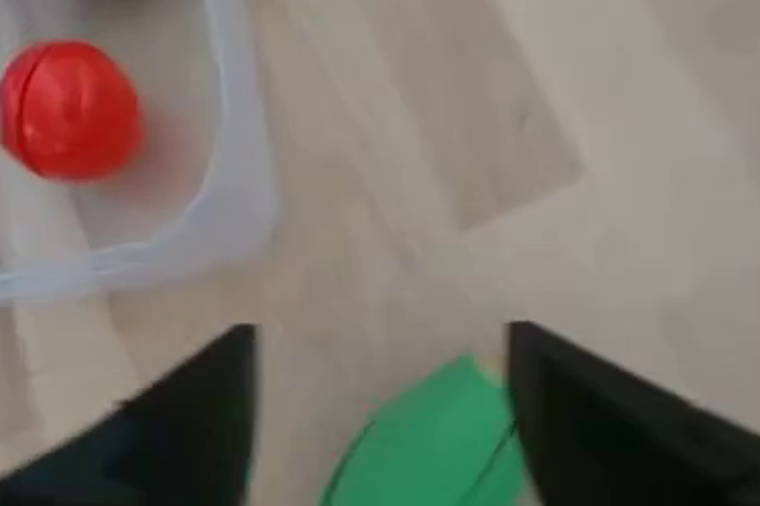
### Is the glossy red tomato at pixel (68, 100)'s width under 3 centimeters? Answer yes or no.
no

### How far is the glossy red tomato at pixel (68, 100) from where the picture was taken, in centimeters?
23.0 centimeters

